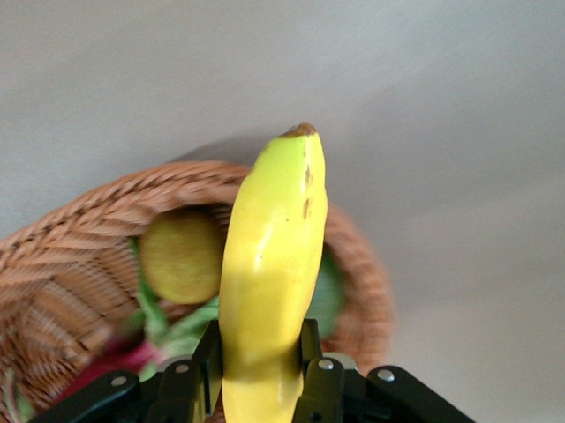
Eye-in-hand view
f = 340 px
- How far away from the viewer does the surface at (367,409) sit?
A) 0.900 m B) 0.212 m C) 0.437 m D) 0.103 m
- D
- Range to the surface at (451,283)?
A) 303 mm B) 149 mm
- A
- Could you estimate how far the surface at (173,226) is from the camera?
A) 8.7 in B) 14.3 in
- A
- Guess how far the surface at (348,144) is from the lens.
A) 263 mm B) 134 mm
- A
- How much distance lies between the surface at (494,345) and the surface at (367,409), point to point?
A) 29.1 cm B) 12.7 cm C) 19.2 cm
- A
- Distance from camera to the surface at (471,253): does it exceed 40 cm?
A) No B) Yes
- A
